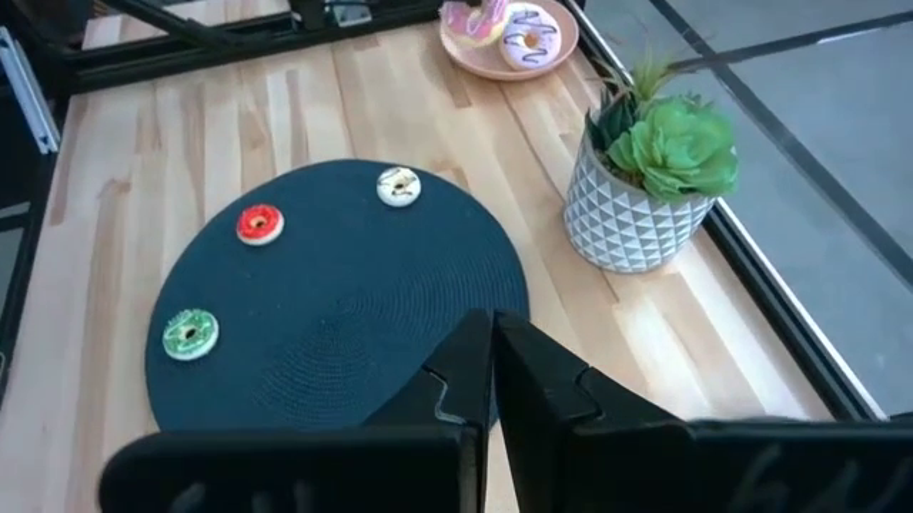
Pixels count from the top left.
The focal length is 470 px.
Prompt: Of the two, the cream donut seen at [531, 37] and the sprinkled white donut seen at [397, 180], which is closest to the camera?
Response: The sprinkled white donut

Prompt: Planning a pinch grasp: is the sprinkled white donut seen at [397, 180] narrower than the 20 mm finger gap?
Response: No

